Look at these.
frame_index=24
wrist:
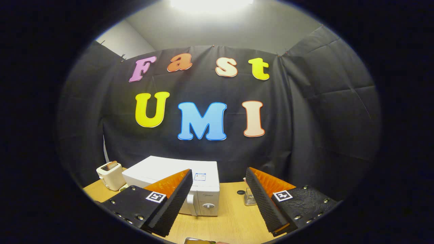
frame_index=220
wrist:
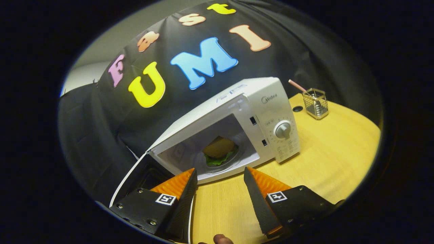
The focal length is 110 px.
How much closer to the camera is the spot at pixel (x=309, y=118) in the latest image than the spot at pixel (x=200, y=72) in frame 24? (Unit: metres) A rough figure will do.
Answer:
0.39
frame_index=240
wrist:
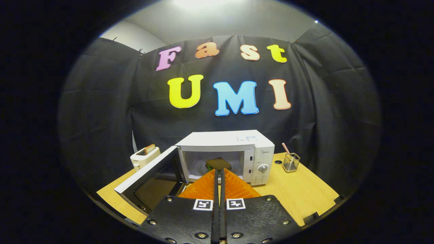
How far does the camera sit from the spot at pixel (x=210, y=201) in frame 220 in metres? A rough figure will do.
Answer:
0.27
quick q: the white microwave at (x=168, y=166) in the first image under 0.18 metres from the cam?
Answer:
no
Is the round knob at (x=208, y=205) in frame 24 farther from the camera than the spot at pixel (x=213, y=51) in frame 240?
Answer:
no
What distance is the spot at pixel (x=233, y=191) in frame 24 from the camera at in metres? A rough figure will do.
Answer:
0.59
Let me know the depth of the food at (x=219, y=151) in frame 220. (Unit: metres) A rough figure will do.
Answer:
0.38
